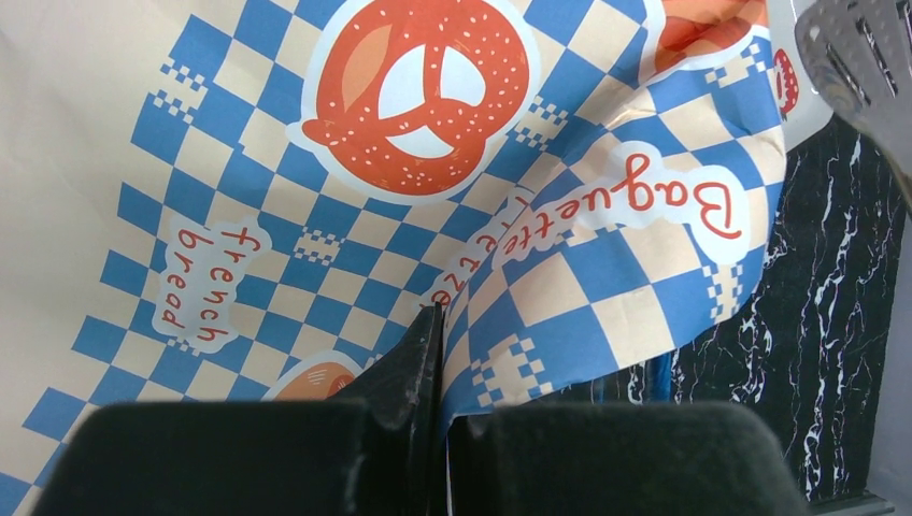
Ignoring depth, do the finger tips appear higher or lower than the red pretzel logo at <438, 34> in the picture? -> lower
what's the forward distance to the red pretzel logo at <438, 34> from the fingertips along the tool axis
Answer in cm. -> 5.0 cm
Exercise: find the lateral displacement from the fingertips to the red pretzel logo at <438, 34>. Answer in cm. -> 0.1 cm left
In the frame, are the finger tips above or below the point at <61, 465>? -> above
